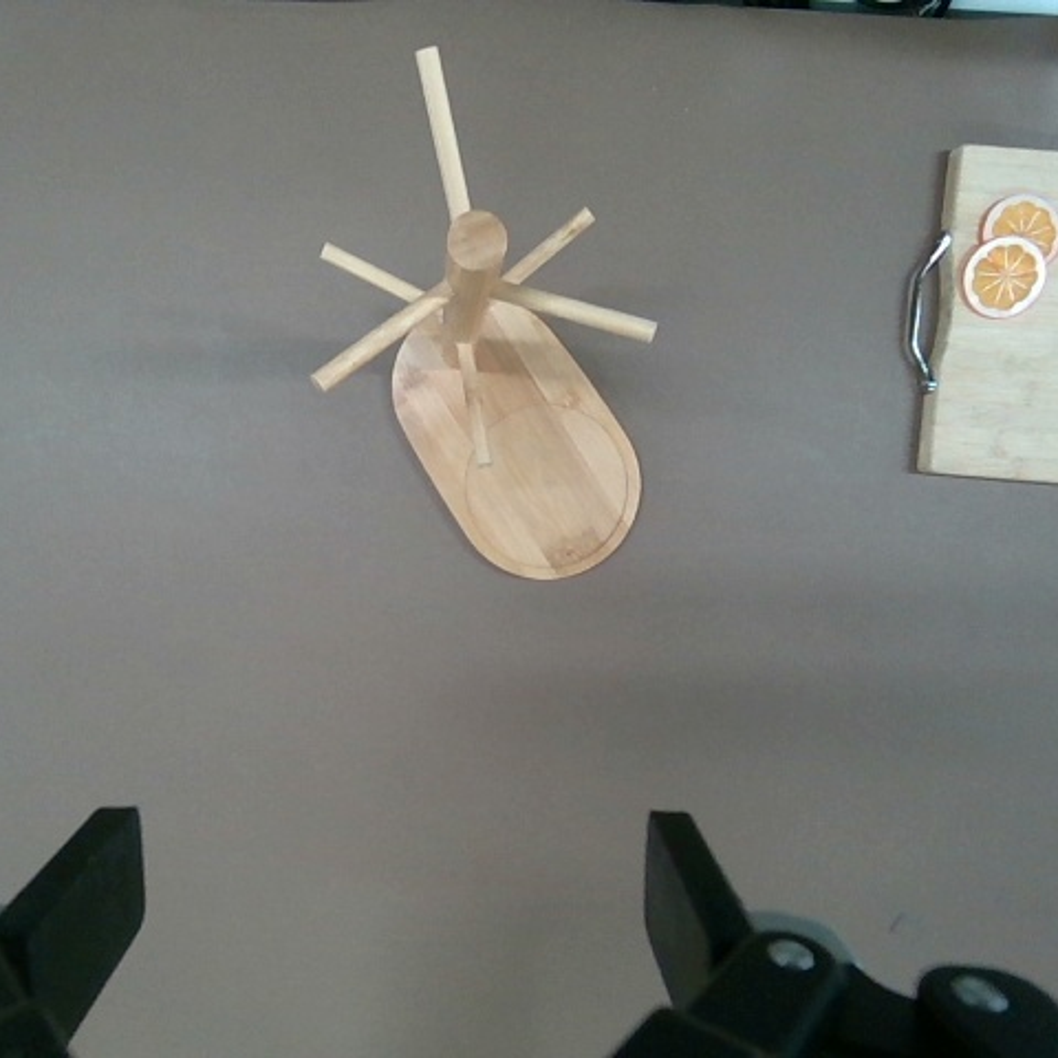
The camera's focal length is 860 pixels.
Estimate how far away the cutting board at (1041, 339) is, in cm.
62.1
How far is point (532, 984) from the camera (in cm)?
65.9
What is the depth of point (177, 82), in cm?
61.4
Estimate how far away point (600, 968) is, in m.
0.659
